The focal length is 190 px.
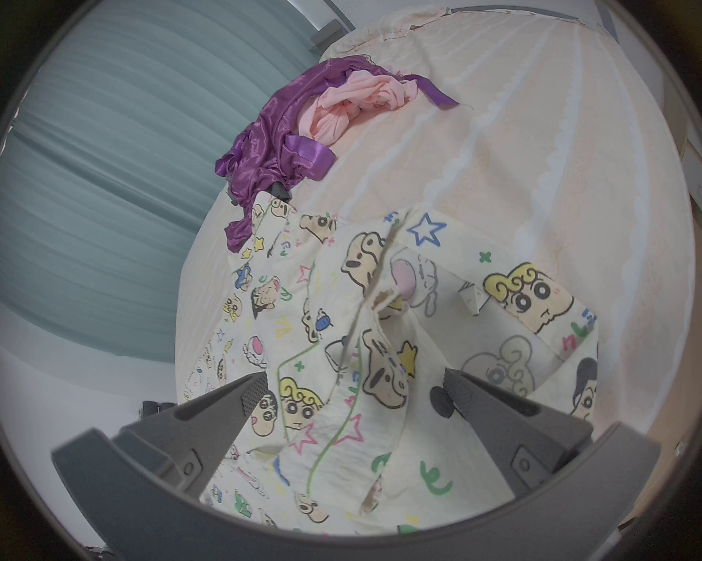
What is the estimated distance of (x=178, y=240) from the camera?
1.08 metres

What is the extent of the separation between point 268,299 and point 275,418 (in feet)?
0.42

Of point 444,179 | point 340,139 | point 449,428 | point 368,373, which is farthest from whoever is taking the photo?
point 340,139

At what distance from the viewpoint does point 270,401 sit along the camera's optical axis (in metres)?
0.16

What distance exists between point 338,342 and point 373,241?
76 mm

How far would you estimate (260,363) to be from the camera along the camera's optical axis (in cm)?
18.7

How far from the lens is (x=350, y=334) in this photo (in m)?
0.13

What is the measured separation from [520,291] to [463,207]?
71mm

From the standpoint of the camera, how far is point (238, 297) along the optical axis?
0.25 metres

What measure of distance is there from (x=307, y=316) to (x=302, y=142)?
237 millimetres

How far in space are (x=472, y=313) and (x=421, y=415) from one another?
65 millimetres

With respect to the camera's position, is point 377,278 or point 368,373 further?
point 377,278

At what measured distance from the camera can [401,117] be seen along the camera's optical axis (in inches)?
7.54

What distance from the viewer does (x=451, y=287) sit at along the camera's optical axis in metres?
0.11

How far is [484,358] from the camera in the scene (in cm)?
8.4

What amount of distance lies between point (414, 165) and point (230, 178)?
42.2cm

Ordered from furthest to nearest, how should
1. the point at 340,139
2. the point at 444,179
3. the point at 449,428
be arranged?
the point at 340,139, the point at 444,179, the point at 449,428

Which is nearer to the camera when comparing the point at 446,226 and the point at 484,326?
the point at 484,326

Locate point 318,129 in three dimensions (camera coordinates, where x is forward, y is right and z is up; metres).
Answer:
(0.244, -0.051, 0.237)

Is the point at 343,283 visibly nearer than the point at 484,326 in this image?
No

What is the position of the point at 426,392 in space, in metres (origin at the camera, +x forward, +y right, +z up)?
(0.095, 0.043, -0.064)

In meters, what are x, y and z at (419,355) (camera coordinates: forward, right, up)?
(0.106, 0.041, -0.045)

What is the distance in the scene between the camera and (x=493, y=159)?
0.363 feet
